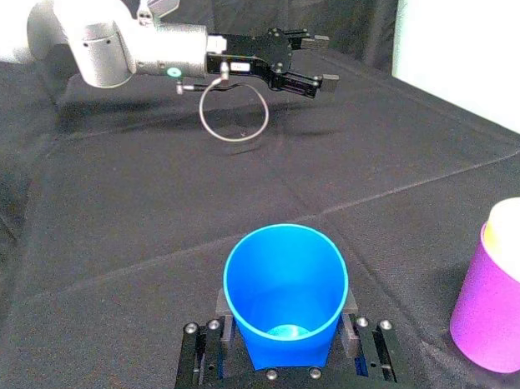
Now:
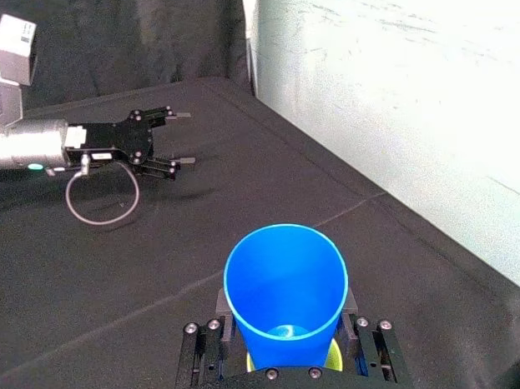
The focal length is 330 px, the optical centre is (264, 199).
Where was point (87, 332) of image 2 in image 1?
[225, 237]
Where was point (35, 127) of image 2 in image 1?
[182, 27]
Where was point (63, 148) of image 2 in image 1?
[205, 53]
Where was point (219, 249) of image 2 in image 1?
[361, 180]
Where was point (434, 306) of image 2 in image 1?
out of view
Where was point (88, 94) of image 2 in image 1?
hidden
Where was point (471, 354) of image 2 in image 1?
out of view
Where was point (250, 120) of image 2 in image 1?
[368, 79]
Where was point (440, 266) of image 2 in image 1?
out of view
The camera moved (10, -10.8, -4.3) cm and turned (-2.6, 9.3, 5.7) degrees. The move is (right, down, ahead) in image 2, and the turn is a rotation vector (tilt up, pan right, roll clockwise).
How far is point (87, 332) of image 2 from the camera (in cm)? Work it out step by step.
Match in image 1: (225, 237)
Lens distortion: small
Corrected for the turn = (225, 237) rotated by (2.6, -9.3, -5.7) degrees = (173, 229)
Parallax in y = 229 - 332 = -103 px
Pixels from centre = 229 - 199 = 30 px
Depth = (focal length × move down - pixels from centre × move ahead) / parallax = (330 × (-10.8) - 30 × (-4.3)) / (-103) = (-3564 - (-129)) / (-103) = -3435 / (-103) = 33.3 cm
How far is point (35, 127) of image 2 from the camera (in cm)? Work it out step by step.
Match in image 1: (182, 27)
Lens distortion: small
Corrected for the turn = (182, 27) rotated by (2.6, -9.3, -5.7) degrees = (100, 9)
Parallax in y = 9 - 127 = -118 px
Pixels from centre = 9 - 199 = -190 px
Depth = (focal length × move down - pixels from centre × move ahead) / parallax = (330 × (-10.8) - (-190) × (-4.3)) / (-118) = (-3564 - 817) / (-118) = -4381 / (-118) = 37.1 cm
